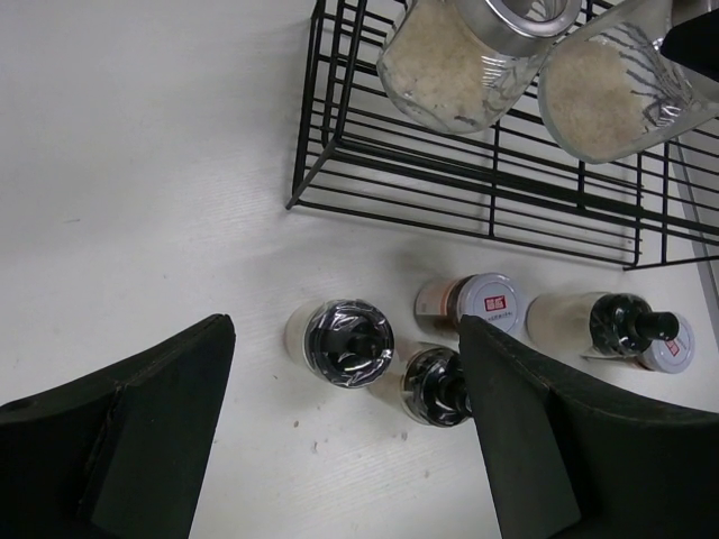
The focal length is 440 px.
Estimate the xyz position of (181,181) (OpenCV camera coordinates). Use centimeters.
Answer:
(-15.8, -8.2, 38.2)

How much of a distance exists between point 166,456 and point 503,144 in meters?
0.482

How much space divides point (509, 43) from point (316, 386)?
0.313m

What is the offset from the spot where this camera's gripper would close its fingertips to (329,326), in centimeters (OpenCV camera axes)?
(-1.7, 1.8, 15.3)

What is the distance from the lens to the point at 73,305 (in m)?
0.347

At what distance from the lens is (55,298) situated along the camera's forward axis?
13.53 inches

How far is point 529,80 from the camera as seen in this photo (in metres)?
0.247

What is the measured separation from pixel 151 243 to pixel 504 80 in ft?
0.981

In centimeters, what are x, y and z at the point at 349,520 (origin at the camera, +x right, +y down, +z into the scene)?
(-1.2, 22.9, 40.8)

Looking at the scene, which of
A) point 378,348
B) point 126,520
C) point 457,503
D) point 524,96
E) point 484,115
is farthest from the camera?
point 524,96

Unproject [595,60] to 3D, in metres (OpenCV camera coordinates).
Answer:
(0.134, -0.124, 0.250)

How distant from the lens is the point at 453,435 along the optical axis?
450 mm

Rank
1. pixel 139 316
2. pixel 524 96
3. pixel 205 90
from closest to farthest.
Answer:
1. pixel 139 316
2. pixel 205 90
3. pixel 524 96

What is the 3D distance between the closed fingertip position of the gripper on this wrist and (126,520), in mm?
83

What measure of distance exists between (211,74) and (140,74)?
59mm

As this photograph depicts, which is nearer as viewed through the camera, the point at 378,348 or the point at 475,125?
the point at 475,125

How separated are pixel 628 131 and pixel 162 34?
38.1cm

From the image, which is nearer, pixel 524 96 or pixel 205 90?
pixel 205 90

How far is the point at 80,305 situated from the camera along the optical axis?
0.349 meters

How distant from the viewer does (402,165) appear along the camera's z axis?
0.451m

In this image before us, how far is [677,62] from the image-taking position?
0.686 feet

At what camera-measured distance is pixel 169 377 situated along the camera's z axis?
99mm

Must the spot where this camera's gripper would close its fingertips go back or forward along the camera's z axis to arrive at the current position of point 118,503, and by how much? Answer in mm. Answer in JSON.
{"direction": "back", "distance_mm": 71}

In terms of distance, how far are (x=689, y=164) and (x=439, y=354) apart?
1.781 feet

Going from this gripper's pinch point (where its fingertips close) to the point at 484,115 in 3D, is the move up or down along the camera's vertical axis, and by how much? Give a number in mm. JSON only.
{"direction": "up", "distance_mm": 113}

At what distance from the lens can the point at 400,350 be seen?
40.8 cm

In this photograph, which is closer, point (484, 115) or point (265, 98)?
point (484, 115)
